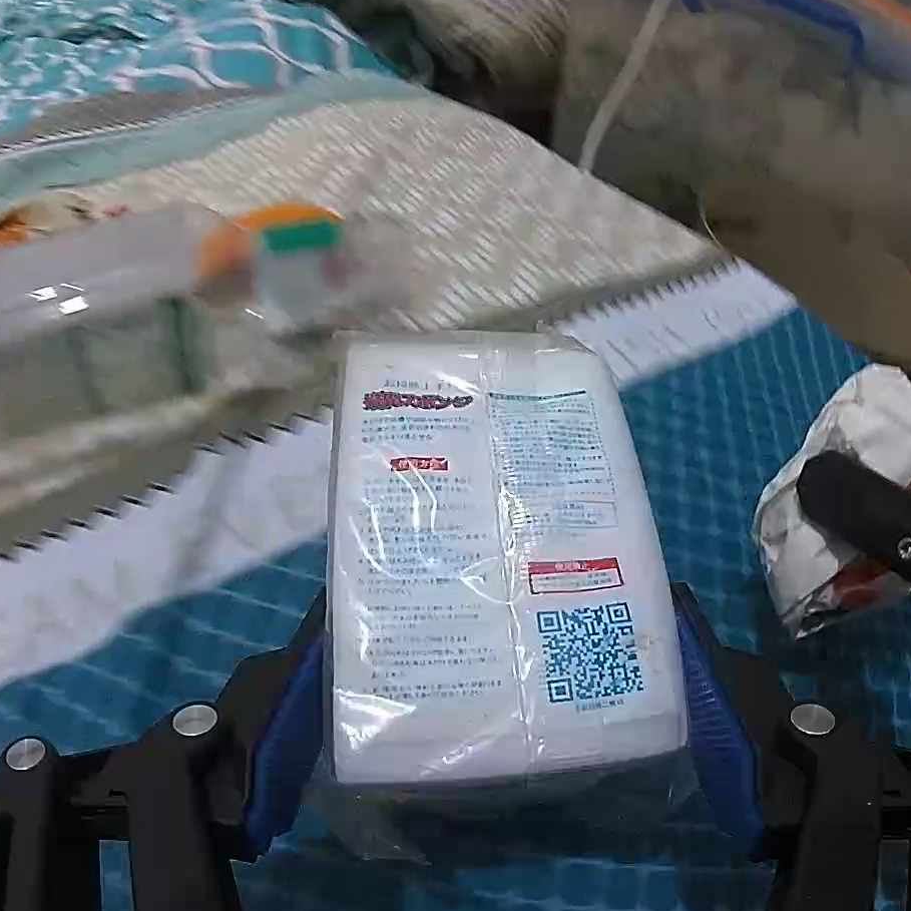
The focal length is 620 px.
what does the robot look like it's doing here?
gripping or picking up a packaged item

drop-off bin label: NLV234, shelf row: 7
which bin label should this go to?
NLV234

Next: the white plastic-wrapped pack located at [497, 550] or the object located at [422, 199], which is closer to the camera? Reply in plain English.
It's the white plastic-wrapped pack.

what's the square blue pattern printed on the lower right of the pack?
a QR code

Grasp planning: width of the white plastic-wrapped pack located at [497, 550]? I need it in meters. Reply in plain English.
I'd say 0.06 meters.

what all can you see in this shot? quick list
wrapped white pack, gripper jaws, patterned fabric, blurry clear packaging, crumpled white item

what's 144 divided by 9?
16

